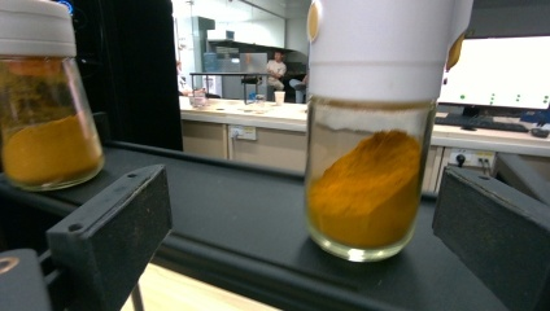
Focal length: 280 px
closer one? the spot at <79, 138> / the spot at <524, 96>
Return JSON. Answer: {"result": "spot at <79, 138>"}
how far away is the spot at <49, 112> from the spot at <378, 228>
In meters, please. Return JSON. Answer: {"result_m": 0.202}
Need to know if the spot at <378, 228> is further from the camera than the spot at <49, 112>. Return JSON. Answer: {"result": false}
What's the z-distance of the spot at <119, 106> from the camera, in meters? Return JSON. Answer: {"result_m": 1.245}
